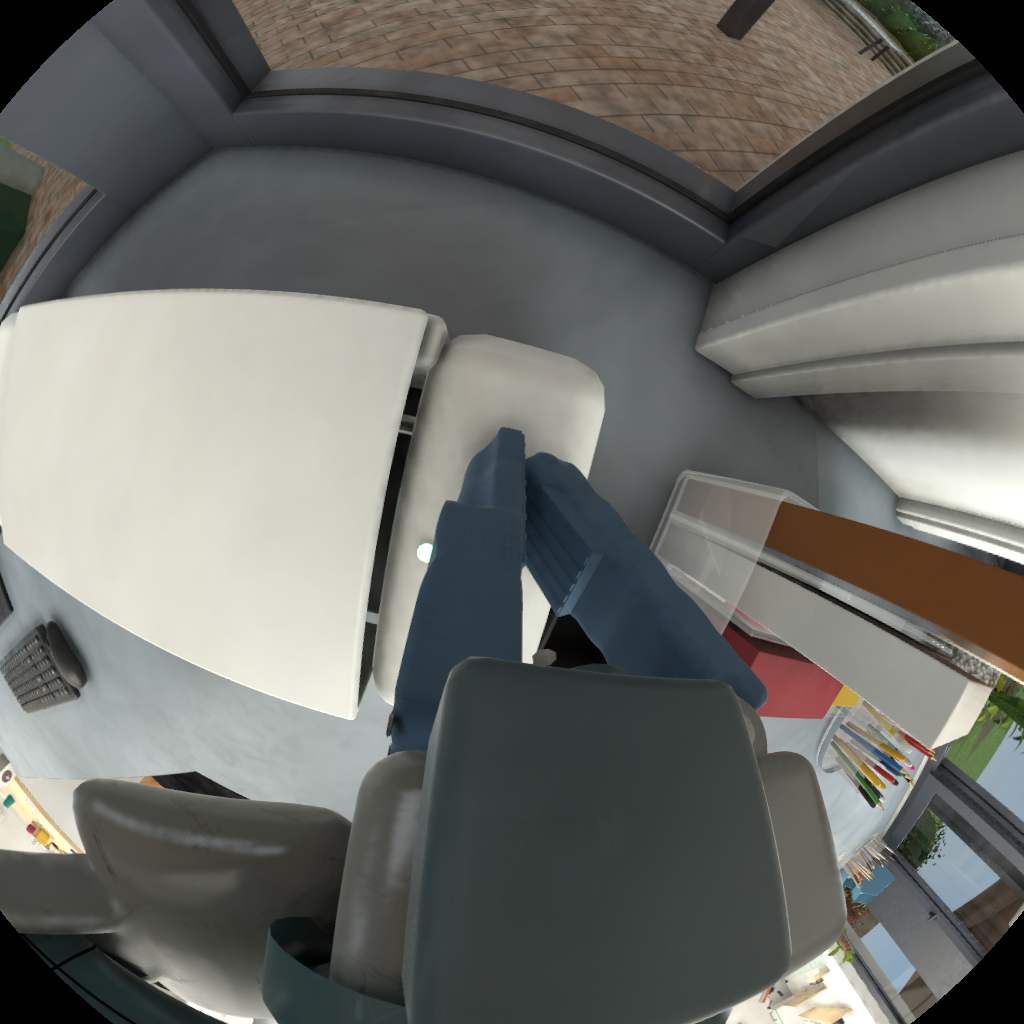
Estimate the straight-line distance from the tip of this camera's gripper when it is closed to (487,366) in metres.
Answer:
0.044

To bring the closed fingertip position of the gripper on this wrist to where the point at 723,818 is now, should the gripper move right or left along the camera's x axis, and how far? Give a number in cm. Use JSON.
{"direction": "right", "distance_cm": 1.6}

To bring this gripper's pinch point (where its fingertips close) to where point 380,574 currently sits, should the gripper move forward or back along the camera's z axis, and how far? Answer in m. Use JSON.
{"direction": "forward", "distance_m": 0.122}

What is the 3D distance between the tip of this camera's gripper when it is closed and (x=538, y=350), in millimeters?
55

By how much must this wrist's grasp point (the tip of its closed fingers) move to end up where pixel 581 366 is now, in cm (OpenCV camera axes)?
(2.9, -4.7, 1.3)

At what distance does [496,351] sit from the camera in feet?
0.499

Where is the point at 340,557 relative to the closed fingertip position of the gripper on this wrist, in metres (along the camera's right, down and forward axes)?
(-0.074, 0.036, 0.003)

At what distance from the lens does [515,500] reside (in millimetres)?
103

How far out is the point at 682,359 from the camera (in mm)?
300

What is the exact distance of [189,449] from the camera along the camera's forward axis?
0.136 meters

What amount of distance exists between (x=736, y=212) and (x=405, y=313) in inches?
10.52

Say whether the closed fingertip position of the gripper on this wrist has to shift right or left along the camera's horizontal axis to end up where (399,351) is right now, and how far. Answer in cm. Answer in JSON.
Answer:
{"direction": "left", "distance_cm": 4.6}

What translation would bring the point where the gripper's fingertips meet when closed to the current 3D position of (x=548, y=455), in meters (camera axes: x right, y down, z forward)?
(0.010, -0.001, -0.028)

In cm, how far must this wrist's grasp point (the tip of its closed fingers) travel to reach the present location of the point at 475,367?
4.5

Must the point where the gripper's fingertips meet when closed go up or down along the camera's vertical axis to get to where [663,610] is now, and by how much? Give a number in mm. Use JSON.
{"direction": "down", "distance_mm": 40}

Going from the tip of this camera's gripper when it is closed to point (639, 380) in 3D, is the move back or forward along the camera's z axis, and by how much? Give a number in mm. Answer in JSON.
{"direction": "forward", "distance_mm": 151}

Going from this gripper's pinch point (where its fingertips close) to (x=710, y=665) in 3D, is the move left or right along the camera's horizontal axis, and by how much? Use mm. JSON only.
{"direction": "right", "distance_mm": 43}

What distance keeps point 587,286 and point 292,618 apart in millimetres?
312

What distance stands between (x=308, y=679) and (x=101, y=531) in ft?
0.511

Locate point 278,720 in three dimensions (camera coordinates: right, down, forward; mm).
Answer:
(-253, 226, 330)
